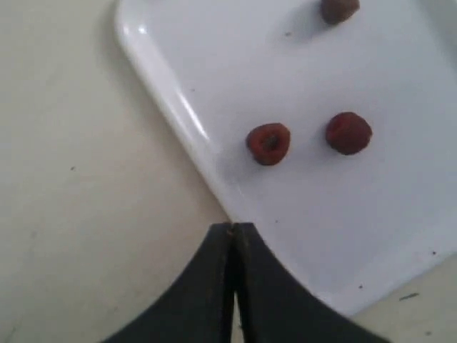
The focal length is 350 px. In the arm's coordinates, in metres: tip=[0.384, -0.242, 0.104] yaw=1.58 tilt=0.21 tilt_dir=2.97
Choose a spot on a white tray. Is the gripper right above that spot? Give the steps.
White tray: pixel (358, 224)
Going straight down, the gripper lands at: (222, 174)
Error right in the image ≈ 0.094 m
Error up in the image ≈ -0.035 m
Image right, in the arm's axes = (cos(yaw), sin(yaw)) = (cos(1.58), sin(1.58)) = (-0.009, 1.000)
Image up, in the arm's axes = (-sin(yaw), cos(yaw)) = (-1.000, -0.009)
Move = error right × image right + error up × image up = 0.094 × (-0.009, 1.000) + (-0.035) × (-1.000, -0.009) = (0.034, 0.094) m
New position = tip + move = (0.384, -0.242) + (0.034, 0.094) = (0.418, -0.148) m
Length of the move = √(0.034² + 0.094²) = 0.100 m
Lined up (within 0.02 m)? 0.100 ≥ 0.02, so no
